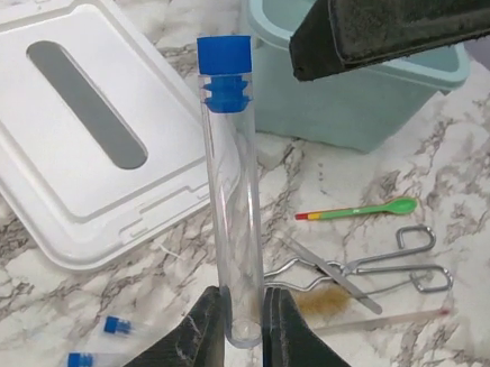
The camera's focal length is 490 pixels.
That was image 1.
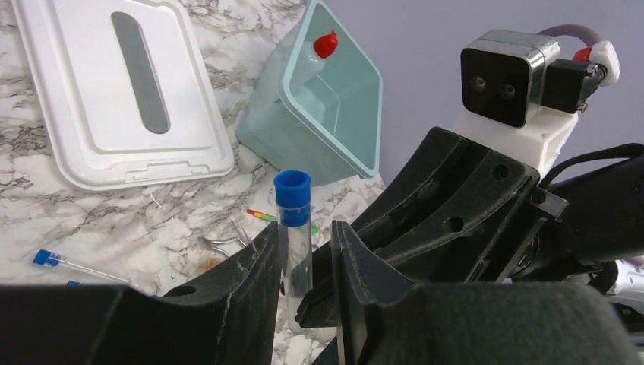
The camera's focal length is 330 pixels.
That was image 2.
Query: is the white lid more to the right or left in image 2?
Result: left
